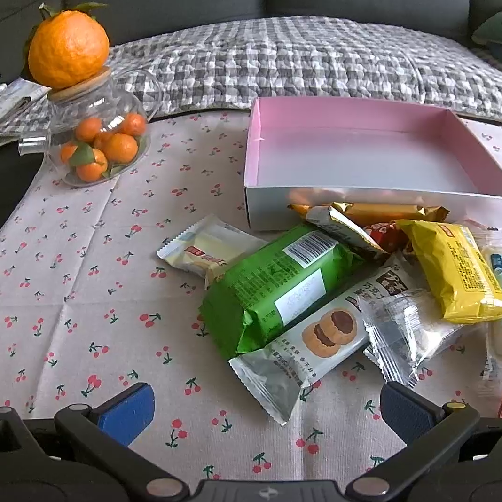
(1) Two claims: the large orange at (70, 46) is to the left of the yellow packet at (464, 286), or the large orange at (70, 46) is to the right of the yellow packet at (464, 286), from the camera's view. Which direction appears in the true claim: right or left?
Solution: left
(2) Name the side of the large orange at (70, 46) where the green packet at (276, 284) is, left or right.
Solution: right
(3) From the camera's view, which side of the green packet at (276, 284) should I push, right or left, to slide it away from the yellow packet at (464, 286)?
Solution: right
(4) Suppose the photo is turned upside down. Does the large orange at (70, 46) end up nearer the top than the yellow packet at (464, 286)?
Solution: no
